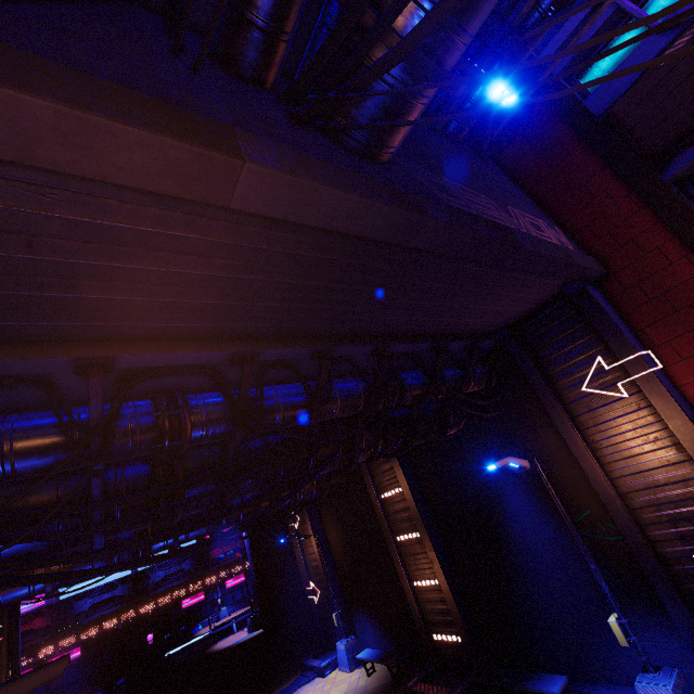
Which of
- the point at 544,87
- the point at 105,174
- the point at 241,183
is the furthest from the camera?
the point at 544,87

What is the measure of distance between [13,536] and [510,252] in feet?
27.4

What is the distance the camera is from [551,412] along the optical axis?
9297 mm

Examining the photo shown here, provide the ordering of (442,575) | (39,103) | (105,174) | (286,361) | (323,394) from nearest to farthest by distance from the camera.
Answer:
(39,103), (105,174), (286,361), (323,394), (442,575)

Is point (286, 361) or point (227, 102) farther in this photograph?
point (286, 361)

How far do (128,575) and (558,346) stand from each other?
35455 millimetres

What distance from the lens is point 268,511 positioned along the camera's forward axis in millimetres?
6078

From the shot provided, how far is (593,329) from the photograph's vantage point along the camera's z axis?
28.5 ft

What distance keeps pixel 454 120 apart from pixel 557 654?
1533 cm

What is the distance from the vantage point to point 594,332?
28.4 feet

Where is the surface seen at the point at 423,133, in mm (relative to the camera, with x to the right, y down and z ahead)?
(1756, -4893, 7969)

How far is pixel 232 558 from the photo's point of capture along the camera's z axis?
33156 millimetres

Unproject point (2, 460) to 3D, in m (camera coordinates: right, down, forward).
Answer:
(-4.18, 1.38, 4.21)

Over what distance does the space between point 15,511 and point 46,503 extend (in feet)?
1.45

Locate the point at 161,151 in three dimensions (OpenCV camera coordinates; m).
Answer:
(-1.42, -1.49, 2.64)

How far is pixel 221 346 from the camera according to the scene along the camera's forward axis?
208 inches

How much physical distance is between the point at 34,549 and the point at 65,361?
2970 millimetres

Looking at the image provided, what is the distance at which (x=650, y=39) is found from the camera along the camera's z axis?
11078 mm

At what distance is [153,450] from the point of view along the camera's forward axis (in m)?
5.34

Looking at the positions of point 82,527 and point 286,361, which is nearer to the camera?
point 82,527

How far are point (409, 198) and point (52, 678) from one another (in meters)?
6.22

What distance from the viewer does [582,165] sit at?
936 cm

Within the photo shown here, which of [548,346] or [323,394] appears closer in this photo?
[323,394]
